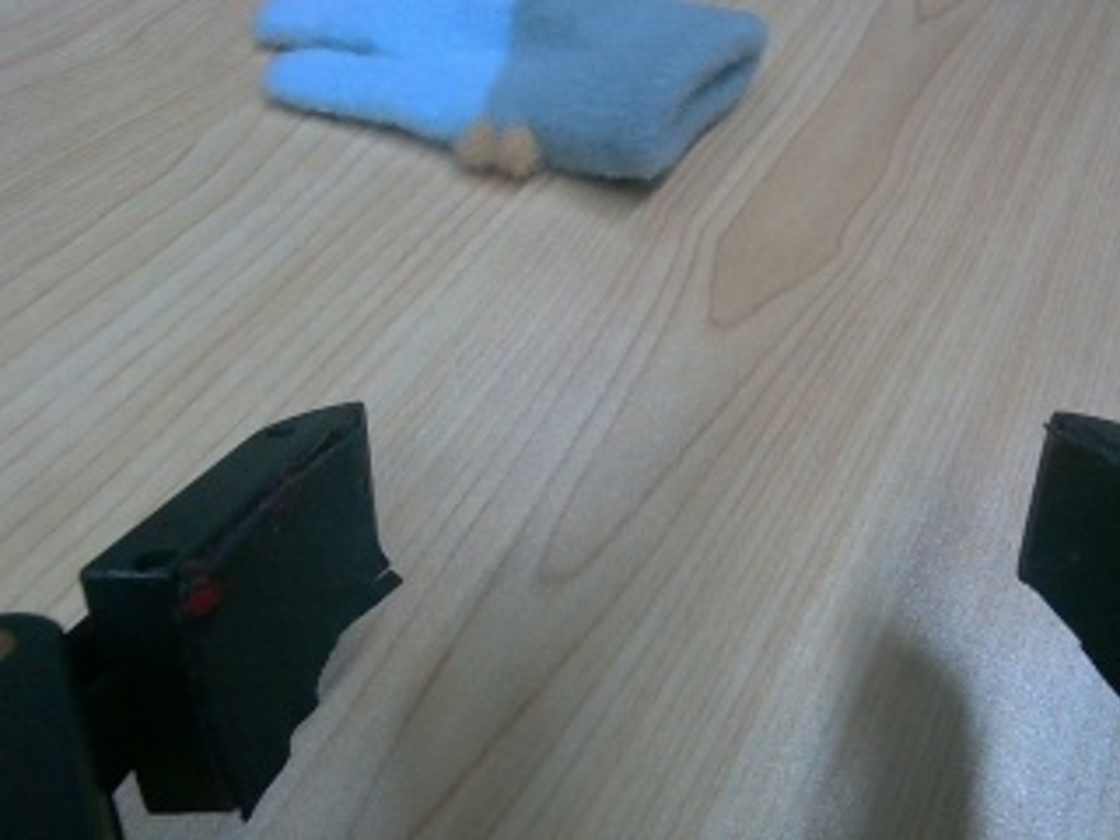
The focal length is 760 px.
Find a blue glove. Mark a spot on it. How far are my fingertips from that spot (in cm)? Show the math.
Where the fingertips would meet: pixel (695, 471), depth ≈ 11.4 cm
Blue glove: pixel (575, 85), depth ≈ 16.2 cm
Ahead = object depth − fingertip depth = 16.2 − 11.4 = 4.8 cm
Right of the fingertips ≈ -2.1 cm
Down from the fingertips ≈ -7.9 cm
Total distance = √(ahead² + right² + down²) = √(4.8² + (-2.1)² + (-7.9)²) = 9.5 cm
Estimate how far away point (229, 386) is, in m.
0.136
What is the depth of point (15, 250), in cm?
15.6
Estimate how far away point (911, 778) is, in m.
0.100
